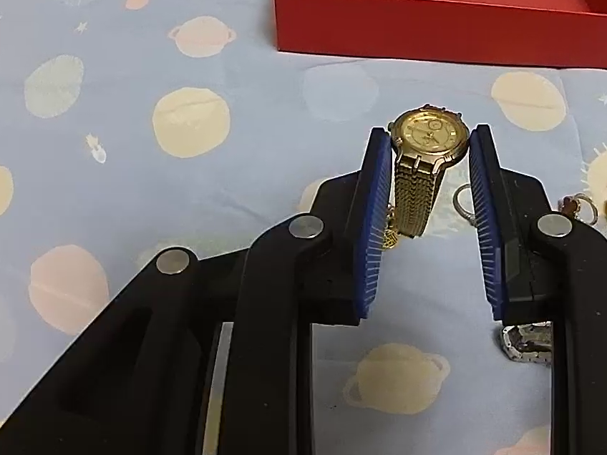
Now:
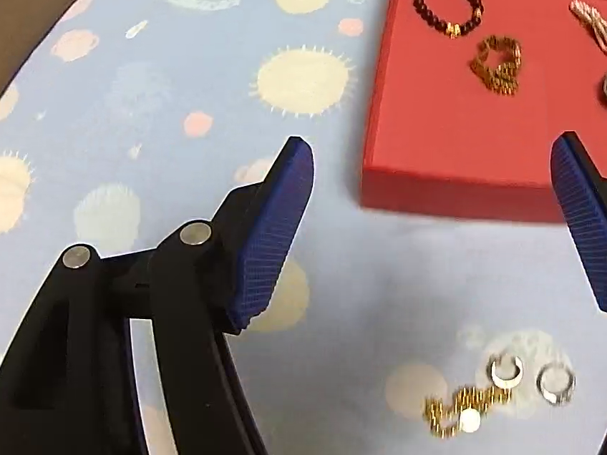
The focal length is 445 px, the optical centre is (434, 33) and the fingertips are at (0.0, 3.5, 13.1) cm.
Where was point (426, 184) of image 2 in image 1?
out of view
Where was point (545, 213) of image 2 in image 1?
[449, 51]
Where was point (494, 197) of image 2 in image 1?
[392, 15]
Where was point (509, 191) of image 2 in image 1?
[407, 2]
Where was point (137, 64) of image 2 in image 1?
out of view
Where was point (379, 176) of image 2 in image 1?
out of view
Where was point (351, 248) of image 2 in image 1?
[267, 78]
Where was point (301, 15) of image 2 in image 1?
out of view
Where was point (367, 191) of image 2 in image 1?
[281, 28]
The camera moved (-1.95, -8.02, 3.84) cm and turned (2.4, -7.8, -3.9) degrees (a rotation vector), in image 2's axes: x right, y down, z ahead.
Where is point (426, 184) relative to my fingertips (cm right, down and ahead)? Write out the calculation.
Same point in image 1: out of view, so can't triangulate
Estimated depth ~ 20.4 cm
Right of the camera ~ -0.4 cm
Down from the camera ~ 7.2 cm
From the fingertips = (right, down, depth) - fingertips = (-0.4, 7.2, 20.4) - (0.0, 3.5, 13.1) = (-0.4, 3.7, 7.3) cm
Is that point where the fingertips would close? no
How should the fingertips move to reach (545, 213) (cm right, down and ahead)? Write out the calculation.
Same point in image 1: (449, 51)
Lens distortion: too large to triangulate
Estimated depth ~ 22.5 cm
Right of the camera ~ 6.1 cm
Down from the camera ~ 9.9 cm
From the fingertips = (right, down, depth) - fingertips = (6.1, 9.9, 22.5) - (0.0, 3.5, 13.1) = (6.1, 6.4, 9.4) cm
Is that point where the fingertips would close? no
